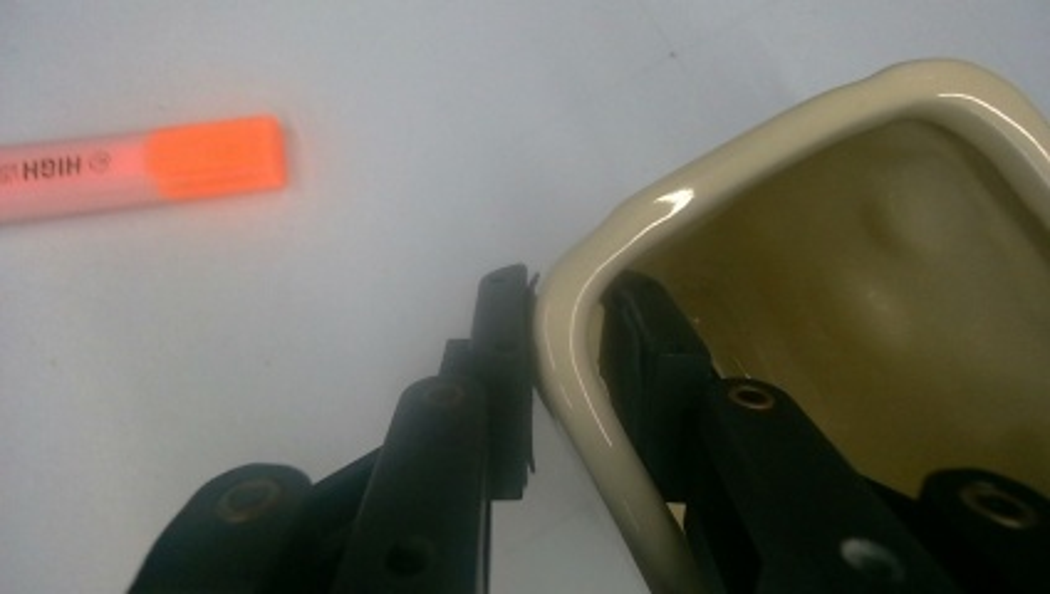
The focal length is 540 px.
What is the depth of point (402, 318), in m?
0.18
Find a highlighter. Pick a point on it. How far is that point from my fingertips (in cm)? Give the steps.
Where the fingertips would meet: pixel (566, 337), depth ≈ 11.2 cm
Highlighter: pixel (137, 169), depth ≈ 17.6 cm
Ahead = object depth - fingertip depth = 17.6 - 11.2 = 6.4 cm
Right of the fingertips ≈ -13.6 cm
Down from the fingertips ≈ -5.1 cm
Total distance = √(ahead² + right² + down²) = √(6.4² + (-13.6)² + (-5.1)²) = 15.9 cm
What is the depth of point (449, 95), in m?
0.19
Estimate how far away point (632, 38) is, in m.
0.20
